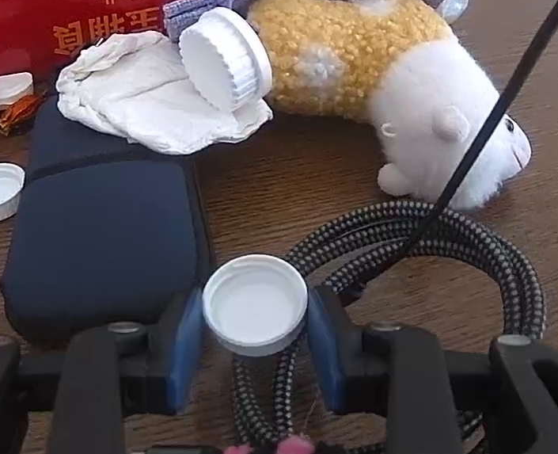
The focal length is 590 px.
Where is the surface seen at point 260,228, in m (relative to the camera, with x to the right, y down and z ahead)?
(-0.007, 0.001, 0.231)

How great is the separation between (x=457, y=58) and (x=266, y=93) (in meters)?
0.083

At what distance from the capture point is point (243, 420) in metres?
0.154

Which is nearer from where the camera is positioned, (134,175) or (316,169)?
(134,175)

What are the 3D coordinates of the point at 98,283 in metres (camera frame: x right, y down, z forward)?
(-0.056, 0.018, 0.179)

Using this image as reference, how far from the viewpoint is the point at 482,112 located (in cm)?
21.2

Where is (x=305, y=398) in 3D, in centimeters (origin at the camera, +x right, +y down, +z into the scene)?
(0.8, 5.1, 17.0)

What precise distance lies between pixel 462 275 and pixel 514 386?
0.133 meters

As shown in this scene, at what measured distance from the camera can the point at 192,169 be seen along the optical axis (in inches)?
8.88

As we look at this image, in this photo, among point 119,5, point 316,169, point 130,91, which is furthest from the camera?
point 119,5

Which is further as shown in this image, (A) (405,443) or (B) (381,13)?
(B) (381,13)

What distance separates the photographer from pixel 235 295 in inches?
5.50

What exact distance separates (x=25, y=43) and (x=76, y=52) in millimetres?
30

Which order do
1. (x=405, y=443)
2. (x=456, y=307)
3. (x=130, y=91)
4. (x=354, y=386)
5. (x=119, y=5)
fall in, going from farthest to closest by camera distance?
(x=119, y=5) → (x=130, y=91) → (x=456, y=307) → (x=354, y=386) → (x=405, y=443)

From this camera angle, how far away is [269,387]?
0.161m

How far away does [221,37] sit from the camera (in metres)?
0.207

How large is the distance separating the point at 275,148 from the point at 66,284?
0.403ft

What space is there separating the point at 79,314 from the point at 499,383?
4.99 inches

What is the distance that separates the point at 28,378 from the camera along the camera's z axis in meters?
0.094

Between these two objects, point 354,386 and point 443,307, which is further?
point 443,307

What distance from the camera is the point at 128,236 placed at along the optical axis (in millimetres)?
193

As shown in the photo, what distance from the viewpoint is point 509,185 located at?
0.812 ft

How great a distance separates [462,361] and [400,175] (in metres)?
0.138
